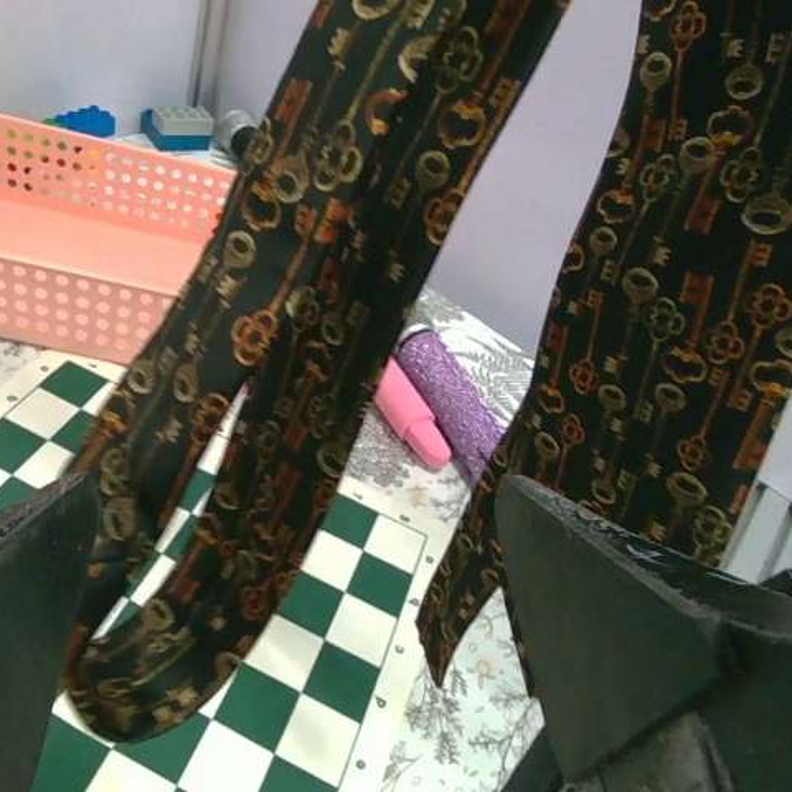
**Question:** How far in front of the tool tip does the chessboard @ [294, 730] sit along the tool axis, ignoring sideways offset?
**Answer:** 1 inch

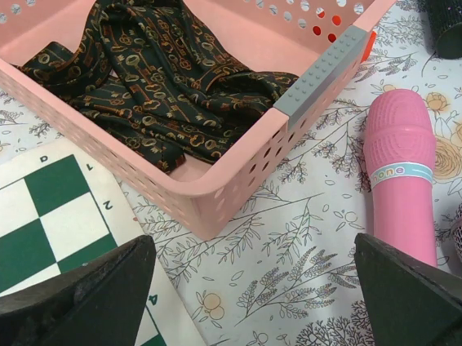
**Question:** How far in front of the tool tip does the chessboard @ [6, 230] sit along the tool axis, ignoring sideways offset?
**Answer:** 2 inches

